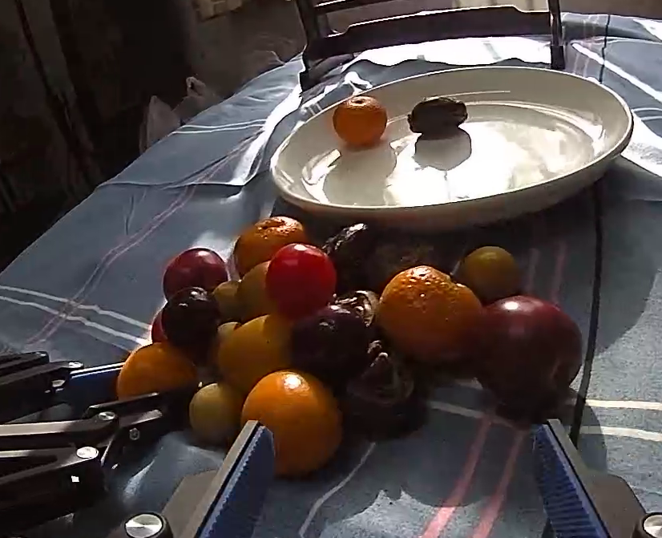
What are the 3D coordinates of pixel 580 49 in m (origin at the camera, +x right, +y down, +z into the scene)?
(0.312, -0.295, 0.538)

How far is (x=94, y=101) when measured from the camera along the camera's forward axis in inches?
72.97

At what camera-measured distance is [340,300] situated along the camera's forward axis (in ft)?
0.66

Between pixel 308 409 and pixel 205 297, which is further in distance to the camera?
pixel 205 297

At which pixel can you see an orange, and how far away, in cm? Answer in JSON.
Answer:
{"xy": [156, 371], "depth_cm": 20.7}

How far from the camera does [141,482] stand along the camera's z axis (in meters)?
0.17

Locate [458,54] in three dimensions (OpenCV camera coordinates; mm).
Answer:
(165, -298, 620)

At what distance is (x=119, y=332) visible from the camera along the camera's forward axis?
0.970 ft

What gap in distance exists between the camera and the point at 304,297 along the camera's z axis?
201 millimetres

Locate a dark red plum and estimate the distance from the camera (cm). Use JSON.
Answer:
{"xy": [531, 347], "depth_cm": 15.1}

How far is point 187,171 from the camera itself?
1.667ft

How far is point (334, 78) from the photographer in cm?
64.5

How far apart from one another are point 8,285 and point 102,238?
0.12 m

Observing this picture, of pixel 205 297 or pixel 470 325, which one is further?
pixel 205 297

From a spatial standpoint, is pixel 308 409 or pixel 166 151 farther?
pixel 166 151

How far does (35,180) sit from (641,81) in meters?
2.90

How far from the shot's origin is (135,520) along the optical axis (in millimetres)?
77

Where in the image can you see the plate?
[563,175]

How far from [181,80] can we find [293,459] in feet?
5.87

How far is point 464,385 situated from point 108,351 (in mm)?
213
